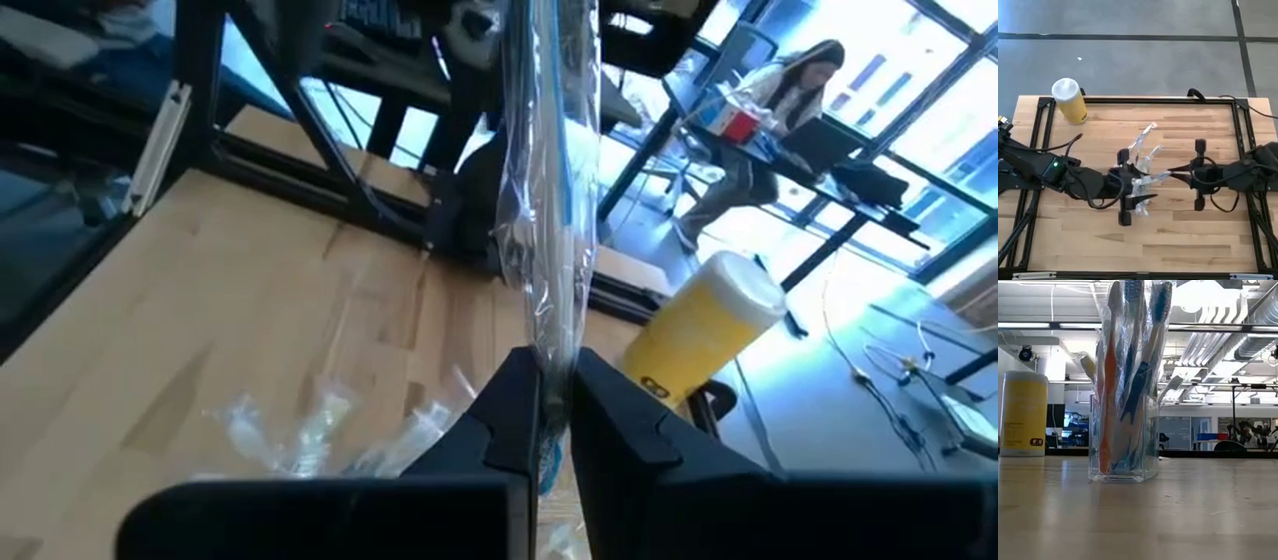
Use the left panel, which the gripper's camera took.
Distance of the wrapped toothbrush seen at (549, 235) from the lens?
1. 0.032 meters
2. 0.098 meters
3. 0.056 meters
2
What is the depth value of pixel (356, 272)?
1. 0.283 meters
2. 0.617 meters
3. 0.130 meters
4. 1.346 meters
2
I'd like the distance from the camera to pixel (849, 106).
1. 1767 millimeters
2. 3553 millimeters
2
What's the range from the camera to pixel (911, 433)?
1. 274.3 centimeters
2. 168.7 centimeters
1
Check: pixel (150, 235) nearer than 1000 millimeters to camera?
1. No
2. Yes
2
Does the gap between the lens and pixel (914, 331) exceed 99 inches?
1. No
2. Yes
2
